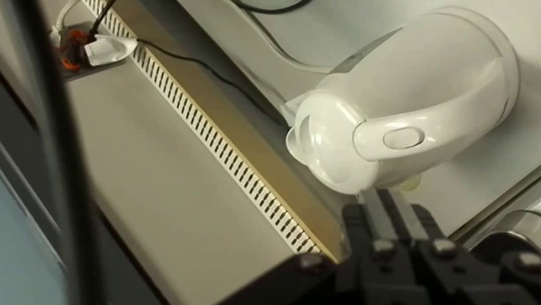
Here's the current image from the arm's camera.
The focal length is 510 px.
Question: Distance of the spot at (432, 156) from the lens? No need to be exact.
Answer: Roughly 0.45m

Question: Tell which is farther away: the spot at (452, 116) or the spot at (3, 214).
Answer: The spot at (3, 214)

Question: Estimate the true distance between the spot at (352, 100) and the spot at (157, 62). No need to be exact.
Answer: Roughly 0.48m

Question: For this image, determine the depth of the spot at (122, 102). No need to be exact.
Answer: Roughly 0.87m

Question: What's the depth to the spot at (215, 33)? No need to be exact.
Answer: Roughly 0.97m

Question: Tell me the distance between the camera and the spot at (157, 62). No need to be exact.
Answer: Roughly 0.85m

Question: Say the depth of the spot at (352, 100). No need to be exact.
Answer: Roughly 0.46m

